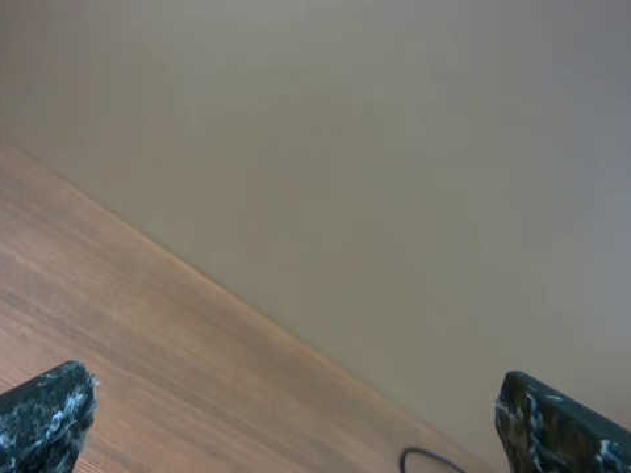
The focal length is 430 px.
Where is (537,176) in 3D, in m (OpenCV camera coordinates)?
(0.303, -0.082, 0.591)

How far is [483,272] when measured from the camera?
63.4cm

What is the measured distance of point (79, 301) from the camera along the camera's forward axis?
1.399 ft

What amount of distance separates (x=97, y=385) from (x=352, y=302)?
1.248ft

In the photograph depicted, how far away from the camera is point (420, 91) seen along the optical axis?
55.9 centimetres

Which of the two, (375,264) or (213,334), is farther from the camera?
(375,264)

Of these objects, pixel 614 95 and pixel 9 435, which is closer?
pixel 9 435

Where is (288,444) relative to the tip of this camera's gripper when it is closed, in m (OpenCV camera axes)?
(-0.025, 0.192, 0.365)

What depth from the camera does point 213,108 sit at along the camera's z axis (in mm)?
568

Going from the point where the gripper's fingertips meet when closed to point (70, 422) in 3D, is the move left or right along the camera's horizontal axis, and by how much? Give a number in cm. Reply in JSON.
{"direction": "left", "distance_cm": 4.6}

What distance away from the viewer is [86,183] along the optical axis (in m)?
0.600

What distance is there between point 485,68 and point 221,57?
34.0cm

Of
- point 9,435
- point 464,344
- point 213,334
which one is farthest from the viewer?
point 464,344

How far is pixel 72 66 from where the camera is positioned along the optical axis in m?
0.552

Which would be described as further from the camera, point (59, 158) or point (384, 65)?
point (59, 158)

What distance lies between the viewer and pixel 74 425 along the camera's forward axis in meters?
0.086

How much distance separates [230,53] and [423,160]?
11.53 inches

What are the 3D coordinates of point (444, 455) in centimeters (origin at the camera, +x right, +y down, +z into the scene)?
(20.1, 34.0, 66.4)

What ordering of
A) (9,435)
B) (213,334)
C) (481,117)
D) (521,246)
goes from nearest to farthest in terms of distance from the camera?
(9,435) → (213,334) → (481,117) → (521,246)

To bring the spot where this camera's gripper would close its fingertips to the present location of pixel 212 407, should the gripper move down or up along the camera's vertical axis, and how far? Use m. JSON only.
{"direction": "down", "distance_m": 0.141}

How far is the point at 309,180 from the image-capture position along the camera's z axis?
23.48 inches

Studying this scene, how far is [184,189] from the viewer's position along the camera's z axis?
1.977ft

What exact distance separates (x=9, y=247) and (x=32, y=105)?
251mm

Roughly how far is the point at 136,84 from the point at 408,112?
14.33 inches

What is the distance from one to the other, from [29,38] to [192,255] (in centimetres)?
35.8

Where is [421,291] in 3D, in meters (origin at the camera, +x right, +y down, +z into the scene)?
(0.158, 0.082, 0.644)

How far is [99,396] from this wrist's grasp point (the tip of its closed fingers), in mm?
332
